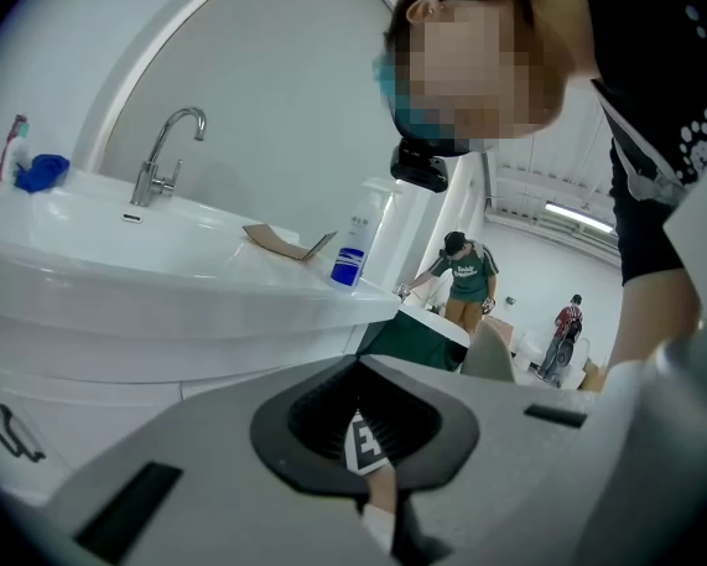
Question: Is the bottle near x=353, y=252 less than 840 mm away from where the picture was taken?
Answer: yes

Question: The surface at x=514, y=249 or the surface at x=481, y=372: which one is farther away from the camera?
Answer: Looks like the surface at x=514, y=249.

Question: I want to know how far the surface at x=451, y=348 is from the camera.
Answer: About 795 mm from the camera.

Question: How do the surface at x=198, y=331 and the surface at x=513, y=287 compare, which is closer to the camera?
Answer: The surface at x=198, y=331 is nearer.

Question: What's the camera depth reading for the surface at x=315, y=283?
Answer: That's 351 mm.

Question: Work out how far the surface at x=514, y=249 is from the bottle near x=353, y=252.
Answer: About 4157 mm, straight-line.

